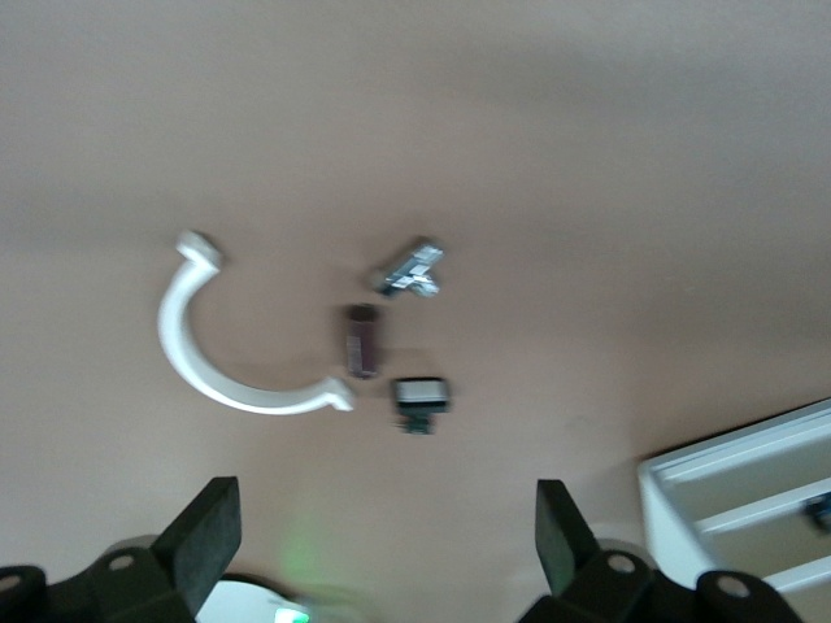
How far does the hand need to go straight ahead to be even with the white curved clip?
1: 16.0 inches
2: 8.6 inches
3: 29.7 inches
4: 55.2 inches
2
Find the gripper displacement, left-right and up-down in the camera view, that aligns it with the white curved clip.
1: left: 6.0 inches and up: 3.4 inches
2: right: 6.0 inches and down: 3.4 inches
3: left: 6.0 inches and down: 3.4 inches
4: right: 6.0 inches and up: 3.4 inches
1
